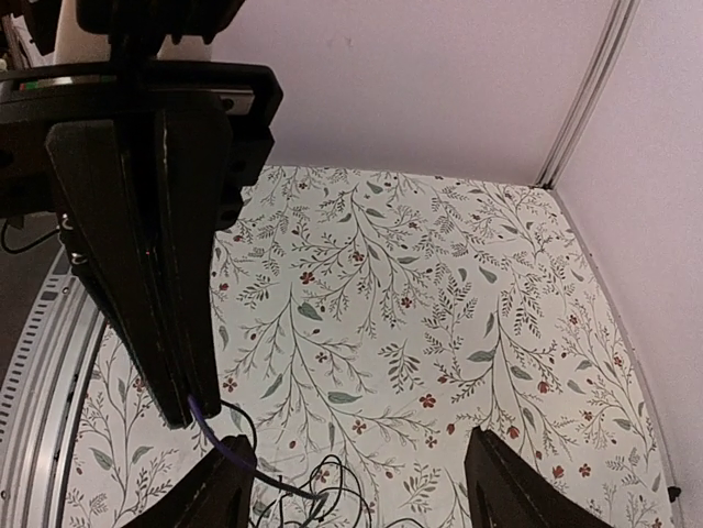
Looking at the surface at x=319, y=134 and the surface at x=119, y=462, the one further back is the surface at x=319, y=134.
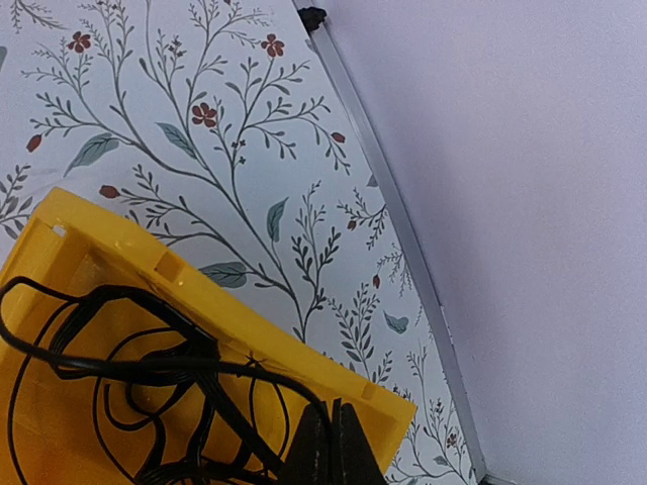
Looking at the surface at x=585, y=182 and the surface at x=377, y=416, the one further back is the surface at x=585, y=182.
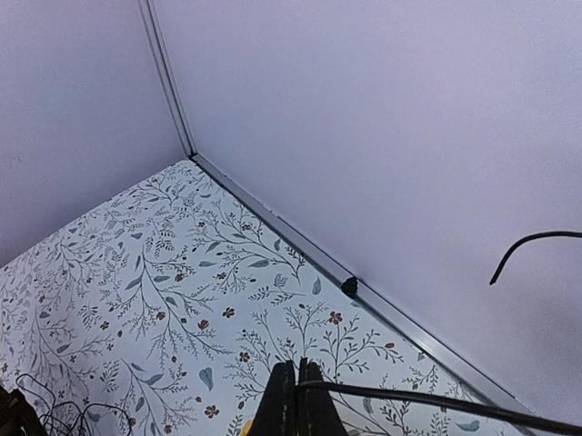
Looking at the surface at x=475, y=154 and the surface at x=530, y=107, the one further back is the surface at x=475, y=154.
